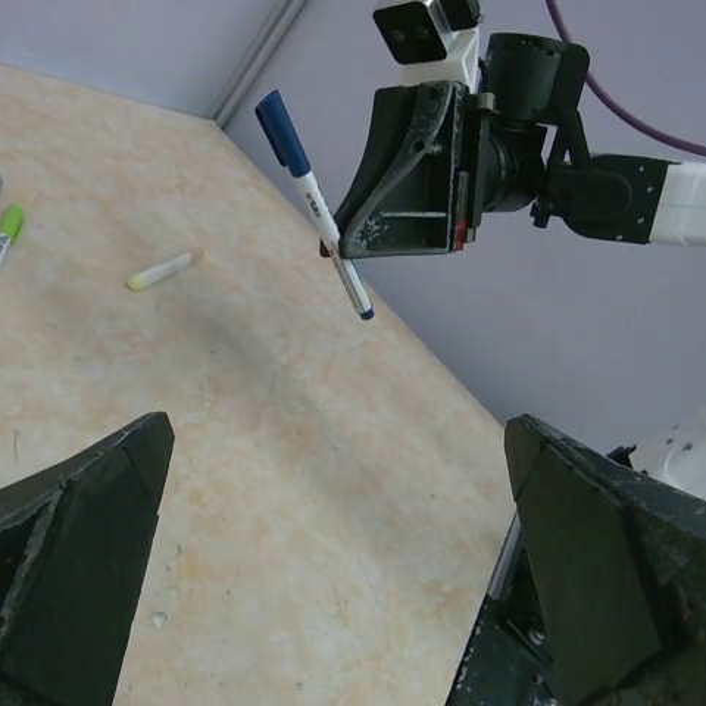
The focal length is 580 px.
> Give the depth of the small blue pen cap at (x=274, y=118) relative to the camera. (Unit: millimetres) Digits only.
273
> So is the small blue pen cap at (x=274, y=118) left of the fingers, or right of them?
left
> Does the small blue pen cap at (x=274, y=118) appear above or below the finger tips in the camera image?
above
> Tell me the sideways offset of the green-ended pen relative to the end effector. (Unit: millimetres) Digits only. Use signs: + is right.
-238
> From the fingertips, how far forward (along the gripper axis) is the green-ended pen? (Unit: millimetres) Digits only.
249
